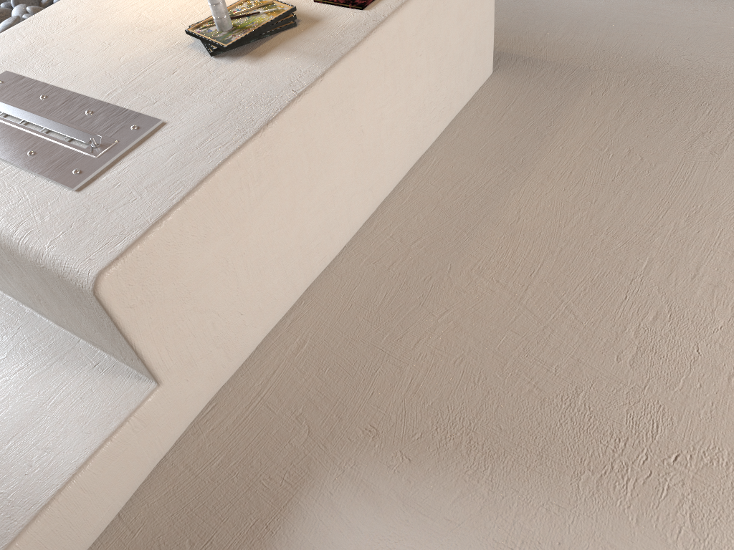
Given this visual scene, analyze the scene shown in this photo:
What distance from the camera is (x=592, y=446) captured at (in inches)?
59.7

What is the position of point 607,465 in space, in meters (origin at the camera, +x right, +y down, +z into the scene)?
(0.56, 0.45, 1.48)

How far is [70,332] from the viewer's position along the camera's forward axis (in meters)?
1.72

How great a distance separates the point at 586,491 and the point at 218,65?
149cm

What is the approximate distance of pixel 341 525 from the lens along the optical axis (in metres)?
1.47

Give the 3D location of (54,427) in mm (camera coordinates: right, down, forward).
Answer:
(-746, 369, 1518)

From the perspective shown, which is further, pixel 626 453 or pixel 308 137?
pixel 308 137

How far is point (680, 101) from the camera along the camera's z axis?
2348mm

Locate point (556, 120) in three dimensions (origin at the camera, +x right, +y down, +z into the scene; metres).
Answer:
(0.71, -0.57, 2.38)

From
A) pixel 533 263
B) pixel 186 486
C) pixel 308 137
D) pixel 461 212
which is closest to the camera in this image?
pixel 186 486

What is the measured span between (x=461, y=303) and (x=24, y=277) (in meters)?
1.17

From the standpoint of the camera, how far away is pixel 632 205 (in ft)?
6.65

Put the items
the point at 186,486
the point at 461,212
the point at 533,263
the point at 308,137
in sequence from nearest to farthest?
1. the point at 186,486
2. the point at 308,137
3. the point at 533,263
4. the point at 461,212

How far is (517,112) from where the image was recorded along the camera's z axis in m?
2.44

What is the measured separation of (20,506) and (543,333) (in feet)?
4.40

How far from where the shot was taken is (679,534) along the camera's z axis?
1.36m

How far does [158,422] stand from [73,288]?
43cm

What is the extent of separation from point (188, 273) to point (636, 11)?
7.84 feet

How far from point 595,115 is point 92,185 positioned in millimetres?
1766

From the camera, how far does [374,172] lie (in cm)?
209

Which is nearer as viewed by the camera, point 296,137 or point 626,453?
point 626,453

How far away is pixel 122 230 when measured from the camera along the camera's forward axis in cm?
139

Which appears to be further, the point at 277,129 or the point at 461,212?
the point at 461,212
